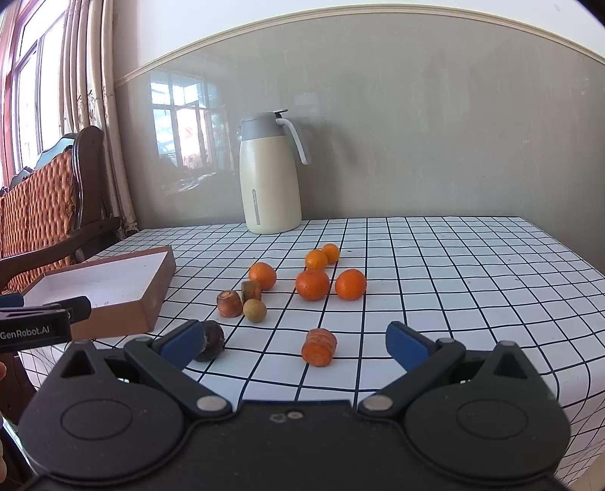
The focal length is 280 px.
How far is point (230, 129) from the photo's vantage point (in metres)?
0.707

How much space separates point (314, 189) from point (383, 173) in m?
0.182

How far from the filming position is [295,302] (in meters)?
0.356

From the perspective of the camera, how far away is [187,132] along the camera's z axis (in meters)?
0.739

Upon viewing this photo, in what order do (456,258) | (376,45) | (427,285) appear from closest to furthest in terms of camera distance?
1. (427,285)
2. (456,258)
3. (376,45)

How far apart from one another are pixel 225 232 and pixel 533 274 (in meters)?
0.671

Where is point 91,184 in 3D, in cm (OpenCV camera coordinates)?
(-68.2, -24.0, 73.2)

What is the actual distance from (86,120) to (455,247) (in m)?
1.179

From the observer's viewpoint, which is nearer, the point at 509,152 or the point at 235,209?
the point at 509,152

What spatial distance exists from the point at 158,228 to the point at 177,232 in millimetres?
133

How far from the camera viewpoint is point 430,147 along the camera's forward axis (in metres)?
0.603

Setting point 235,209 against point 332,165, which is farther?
point 235,209

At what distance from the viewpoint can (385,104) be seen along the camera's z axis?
1.943 ft

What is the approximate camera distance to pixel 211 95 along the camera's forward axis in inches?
26.81

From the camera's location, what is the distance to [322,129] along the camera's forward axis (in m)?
0.653

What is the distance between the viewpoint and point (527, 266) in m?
0.343

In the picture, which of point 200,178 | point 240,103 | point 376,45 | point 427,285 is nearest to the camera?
point 427,285

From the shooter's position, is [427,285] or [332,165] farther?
[332,165]

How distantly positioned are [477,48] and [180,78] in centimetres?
84.5

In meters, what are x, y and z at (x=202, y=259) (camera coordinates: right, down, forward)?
(-0.187, 0.006, 0.537)

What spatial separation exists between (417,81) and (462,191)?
0.299 meters

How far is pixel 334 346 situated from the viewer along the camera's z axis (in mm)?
244

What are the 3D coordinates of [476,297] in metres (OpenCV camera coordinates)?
(0.226, 0.051, 0.303)
